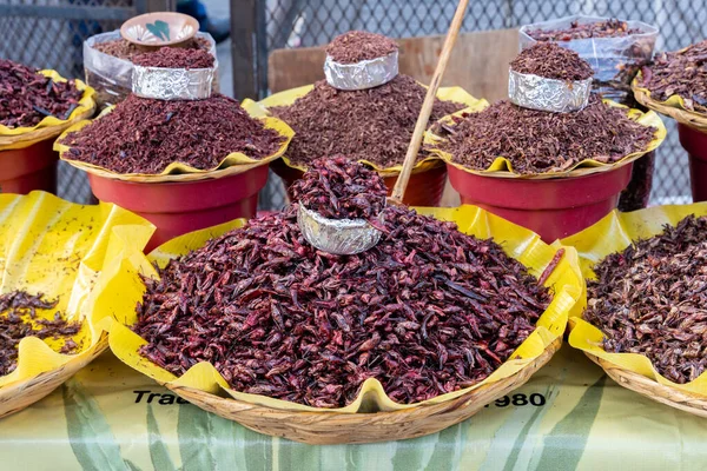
**What would the reddish brown insect pile located at (x=342, y=311) measure tip to tip? (in cm) Roughly is fine. Spell it out.**
Forty-six centimetres

**Measure the crumpled foil located at (x=336, y=233) for me, longest side. (in cm) Roughly is fine. Spell it out.**
Nine centimetres

**Pick the nearer of the large woven basket located at (x=361, y=423) and the red plastic bucket located at (x=544, y=199).**
The large woven basket

**Please tell me the depth of the crumpled foil located at (x=336, y=233) as seen from the camera. (in cm) Roughly is fine. Spell it out.**
One hundred twenty-five centimetres

